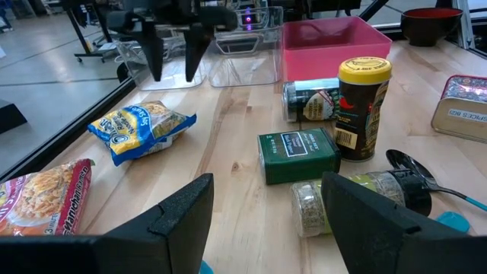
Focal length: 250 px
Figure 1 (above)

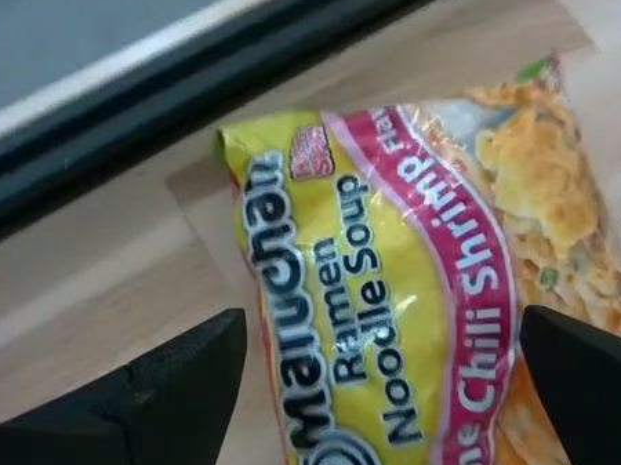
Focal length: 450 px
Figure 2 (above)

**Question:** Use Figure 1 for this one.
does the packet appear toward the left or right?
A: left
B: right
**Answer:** A

